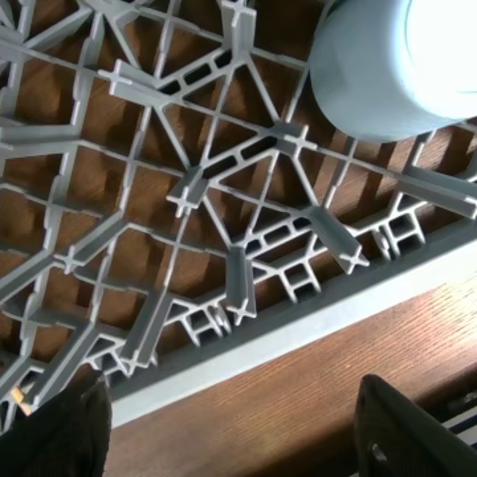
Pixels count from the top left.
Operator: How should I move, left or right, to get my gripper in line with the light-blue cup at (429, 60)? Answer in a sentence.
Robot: That's right.
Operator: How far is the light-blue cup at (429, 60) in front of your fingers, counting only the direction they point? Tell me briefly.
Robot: The light-blue cup at (429, 60): 8.0 centimetres.
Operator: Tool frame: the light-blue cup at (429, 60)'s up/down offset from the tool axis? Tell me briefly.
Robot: 6.6 centimetres up in the wrist view.
